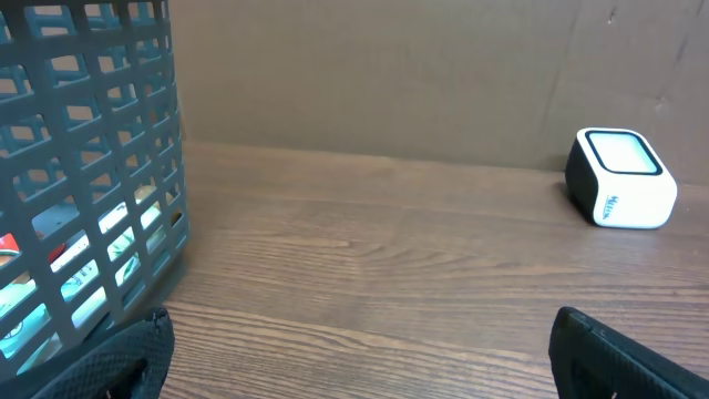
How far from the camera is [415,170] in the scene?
1.894ft

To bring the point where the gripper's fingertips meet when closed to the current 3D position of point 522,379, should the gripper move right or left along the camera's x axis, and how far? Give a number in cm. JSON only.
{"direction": "right", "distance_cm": 12.5}

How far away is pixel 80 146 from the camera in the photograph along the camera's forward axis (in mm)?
198

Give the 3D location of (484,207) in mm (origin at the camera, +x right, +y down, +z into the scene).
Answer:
(172, 10, 480)

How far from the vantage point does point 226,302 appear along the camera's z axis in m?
0.328

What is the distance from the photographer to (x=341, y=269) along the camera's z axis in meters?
0.370

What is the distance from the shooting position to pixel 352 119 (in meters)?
0.622

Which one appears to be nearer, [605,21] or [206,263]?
[206,263]

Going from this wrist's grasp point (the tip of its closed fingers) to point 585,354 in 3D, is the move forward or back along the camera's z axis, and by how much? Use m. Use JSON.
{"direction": "back", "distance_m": 0.019}

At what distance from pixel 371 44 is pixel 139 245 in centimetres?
44.2

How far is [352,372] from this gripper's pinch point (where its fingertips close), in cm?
19.9

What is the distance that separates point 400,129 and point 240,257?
13.90 inches

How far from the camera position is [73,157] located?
0.193 m

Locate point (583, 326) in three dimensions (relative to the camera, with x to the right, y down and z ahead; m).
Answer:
(0.050, 0.028, 0.079)

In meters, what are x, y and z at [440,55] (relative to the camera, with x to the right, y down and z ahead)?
(0.128, -0.219, 0.543)

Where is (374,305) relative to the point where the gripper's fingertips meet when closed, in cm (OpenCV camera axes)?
(1.8, 6.2, 23.3)

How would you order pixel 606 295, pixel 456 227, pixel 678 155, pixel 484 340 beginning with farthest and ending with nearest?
pixel 678 155 > pixel 456 227 > pixel 606 295 > pixel 484 340

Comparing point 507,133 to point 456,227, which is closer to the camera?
point 456,227

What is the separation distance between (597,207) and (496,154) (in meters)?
0.195

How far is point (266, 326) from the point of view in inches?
12.01

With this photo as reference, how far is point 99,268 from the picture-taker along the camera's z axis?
222mm

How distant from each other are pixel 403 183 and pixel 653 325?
324 millimetres

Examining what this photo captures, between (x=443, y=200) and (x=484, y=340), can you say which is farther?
(x=443, y=200)

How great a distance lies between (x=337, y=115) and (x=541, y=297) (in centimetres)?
42.7

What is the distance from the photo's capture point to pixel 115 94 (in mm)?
236

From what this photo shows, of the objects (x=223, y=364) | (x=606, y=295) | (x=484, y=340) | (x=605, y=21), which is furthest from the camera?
(x=605, y=21)

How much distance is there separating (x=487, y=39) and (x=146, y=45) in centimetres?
45.0
